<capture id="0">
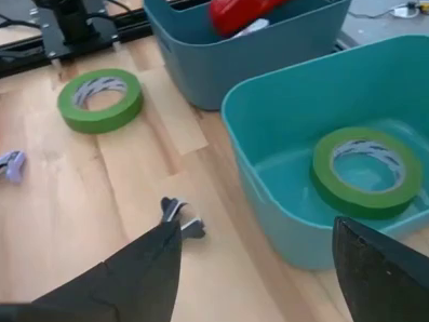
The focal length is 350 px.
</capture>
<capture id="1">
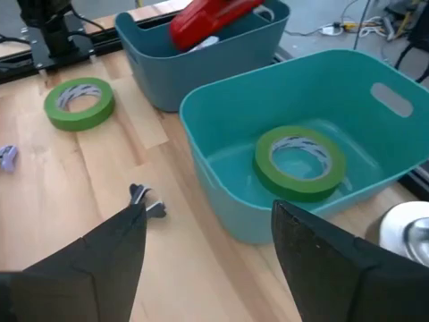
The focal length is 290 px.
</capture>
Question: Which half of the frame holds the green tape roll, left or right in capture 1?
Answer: right

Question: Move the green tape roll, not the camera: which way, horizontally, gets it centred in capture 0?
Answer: left

